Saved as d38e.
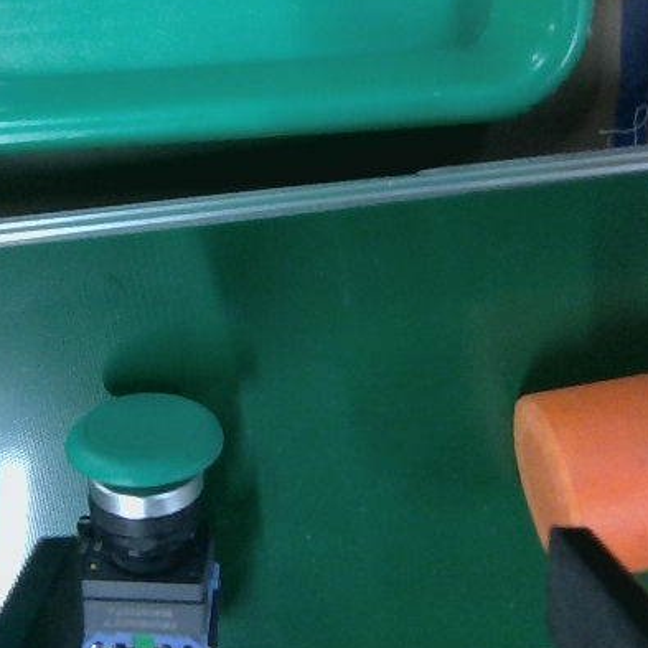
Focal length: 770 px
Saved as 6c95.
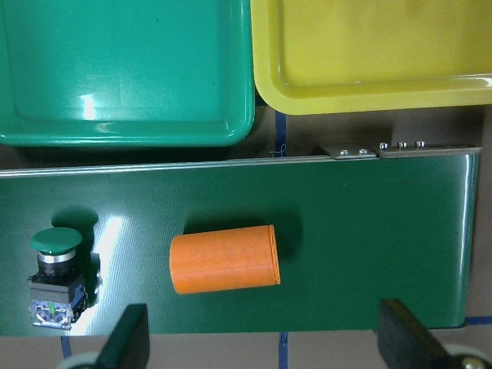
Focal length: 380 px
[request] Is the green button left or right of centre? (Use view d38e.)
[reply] Left
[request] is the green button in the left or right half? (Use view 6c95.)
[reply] Left
